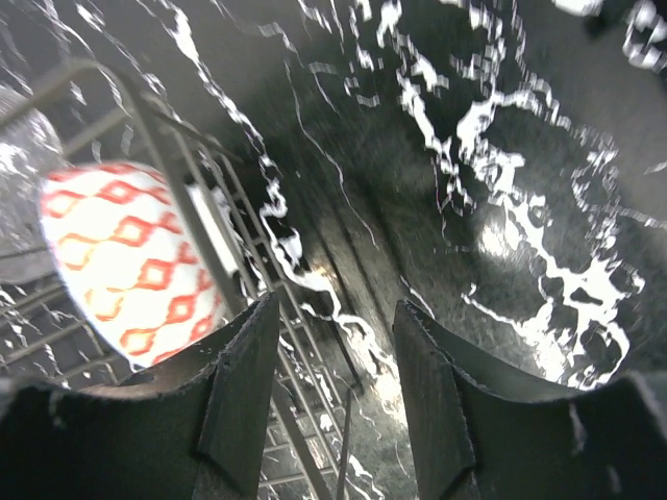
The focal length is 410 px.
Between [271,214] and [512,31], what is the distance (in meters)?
0.18

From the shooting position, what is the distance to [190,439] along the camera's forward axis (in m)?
0.06

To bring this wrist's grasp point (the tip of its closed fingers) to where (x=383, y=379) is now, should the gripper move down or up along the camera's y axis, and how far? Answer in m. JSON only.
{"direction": "down", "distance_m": 0.066}

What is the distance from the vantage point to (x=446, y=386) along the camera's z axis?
7.8 cm

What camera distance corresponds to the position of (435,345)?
0.10 metres

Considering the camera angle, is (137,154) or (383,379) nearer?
(383,379)

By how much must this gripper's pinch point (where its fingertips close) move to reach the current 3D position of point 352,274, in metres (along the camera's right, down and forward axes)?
(0.012, -0.006, 0.120)

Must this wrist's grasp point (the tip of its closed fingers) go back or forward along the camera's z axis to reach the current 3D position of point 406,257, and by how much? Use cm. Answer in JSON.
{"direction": "forward", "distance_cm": 10.8}

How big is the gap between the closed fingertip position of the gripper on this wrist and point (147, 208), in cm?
9.3

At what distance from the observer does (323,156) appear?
260 mm

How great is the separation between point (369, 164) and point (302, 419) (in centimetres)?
19.0

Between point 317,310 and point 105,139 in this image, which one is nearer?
point 317,310

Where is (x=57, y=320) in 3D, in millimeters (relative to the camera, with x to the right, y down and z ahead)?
(-244, 57, 353)

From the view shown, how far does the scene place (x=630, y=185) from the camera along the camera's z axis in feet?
0.71

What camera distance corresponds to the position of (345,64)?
0.24m

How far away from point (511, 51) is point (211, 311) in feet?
0.69

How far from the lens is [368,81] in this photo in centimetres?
24.4

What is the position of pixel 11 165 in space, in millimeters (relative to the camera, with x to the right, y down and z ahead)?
(-269, -74, 333)

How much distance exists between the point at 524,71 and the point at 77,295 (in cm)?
24.3

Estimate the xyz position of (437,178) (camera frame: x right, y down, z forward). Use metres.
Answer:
(0.059, -0.045, 0.243)

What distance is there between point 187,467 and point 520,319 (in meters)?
0.23

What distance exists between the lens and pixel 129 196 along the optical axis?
173 millimetres

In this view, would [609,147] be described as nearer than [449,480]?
No

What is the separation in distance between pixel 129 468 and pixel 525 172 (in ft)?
0.77

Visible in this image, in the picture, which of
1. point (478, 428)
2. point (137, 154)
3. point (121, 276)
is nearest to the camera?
point (478, 428)

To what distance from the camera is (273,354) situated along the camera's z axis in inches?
5.47

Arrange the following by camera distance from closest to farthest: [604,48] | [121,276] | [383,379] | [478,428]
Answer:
[478,428]
[121,276]
[604,48]
[383,379]
